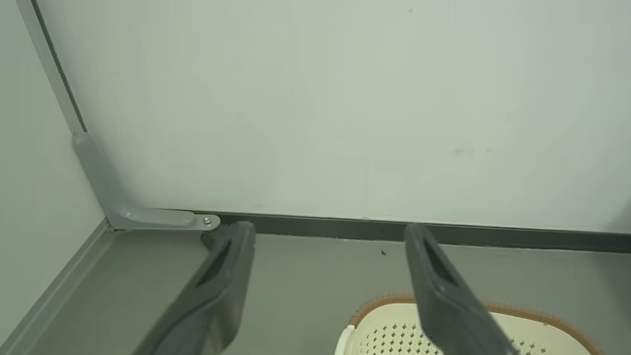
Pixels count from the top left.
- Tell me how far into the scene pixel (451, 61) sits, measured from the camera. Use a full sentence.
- Judging by eye, pixel (451, 61) is 22.3 inches from the camera.
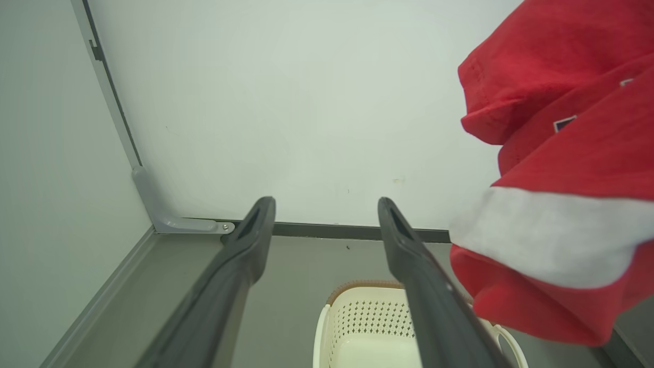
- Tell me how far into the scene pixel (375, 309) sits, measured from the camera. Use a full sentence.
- Judging by eye, pixel (375, 309) is 19.6 inches from the camera.
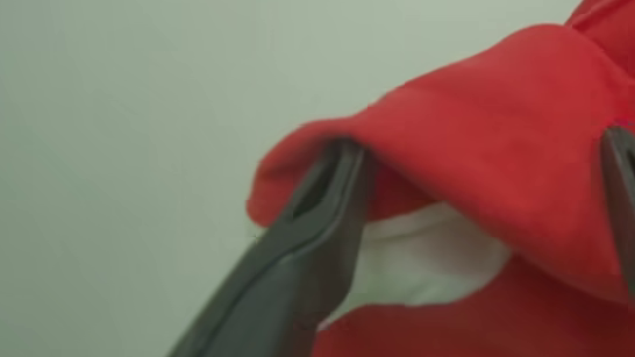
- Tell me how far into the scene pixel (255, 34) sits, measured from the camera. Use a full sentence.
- Judging by eye, pixel (255, 34) is 21.0 inches from the camera.
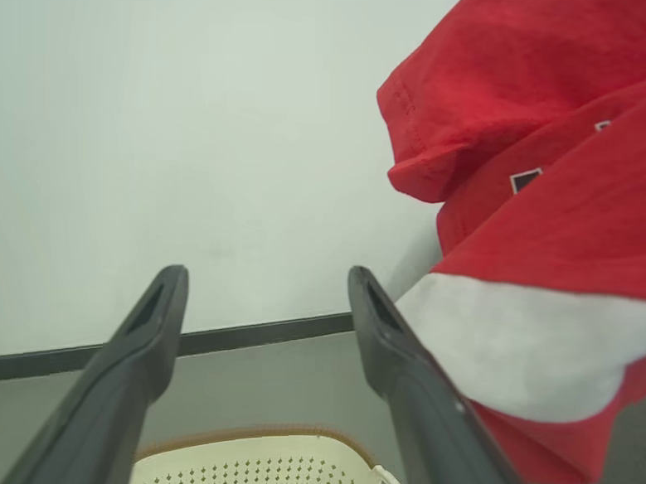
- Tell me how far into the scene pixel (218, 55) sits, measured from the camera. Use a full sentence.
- Judging by eye, pixel (218, 55) is 19.1 inches from the camera.
